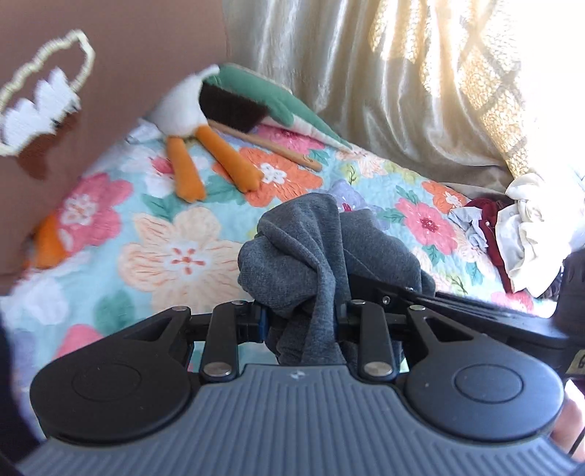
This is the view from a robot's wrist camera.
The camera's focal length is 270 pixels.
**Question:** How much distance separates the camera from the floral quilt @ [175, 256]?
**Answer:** 30.0 centimetres.

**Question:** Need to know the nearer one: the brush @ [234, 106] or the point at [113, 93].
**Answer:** The point at [113, 93].

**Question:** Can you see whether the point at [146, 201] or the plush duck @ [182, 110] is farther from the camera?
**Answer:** The plush duck @ [182, 110].

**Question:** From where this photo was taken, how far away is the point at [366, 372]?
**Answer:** 5.9 centimetres.

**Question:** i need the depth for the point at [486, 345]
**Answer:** 6.0 centimetres.

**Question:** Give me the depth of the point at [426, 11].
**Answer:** 53.0 centimetres.

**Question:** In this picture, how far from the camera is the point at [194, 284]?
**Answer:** 28.8 centimetres.

